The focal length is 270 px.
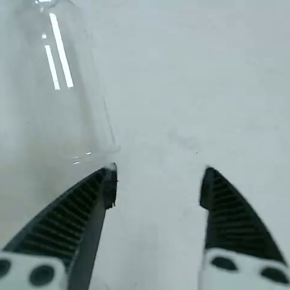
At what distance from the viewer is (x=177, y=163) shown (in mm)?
198

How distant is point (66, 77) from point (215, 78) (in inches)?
4.46

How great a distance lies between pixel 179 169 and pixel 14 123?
11.8cm

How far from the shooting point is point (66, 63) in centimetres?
19.6

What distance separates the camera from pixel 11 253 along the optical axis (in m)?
0.077

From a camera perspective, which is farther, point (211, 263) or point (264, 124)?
point (264, 124)

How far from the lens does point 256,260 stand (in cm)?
7.7

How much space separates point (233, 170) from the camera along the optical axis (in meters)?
0.205

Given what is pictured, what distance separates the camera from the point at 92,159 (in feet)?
0.613

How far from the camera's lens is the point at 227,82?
0.217 metres

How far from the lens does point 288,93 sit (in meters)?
0.226

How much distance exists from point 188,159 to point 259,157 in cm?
5.7

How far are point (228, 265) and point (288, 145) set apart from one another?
0.562ft

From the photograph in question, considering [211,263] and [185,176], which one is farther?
[185,176]

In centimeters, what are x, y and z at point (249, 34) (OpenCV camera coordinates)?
(8.6, -9.1, 22.9)

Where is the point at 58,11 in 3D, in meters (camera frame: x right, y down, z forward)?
(-0.064, -0.099, 0.201)

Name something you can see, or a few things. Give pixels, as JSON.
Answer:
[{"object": "clear bottle", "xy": [63, 79]}]

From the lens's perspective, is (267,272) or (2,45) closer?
(267,272)
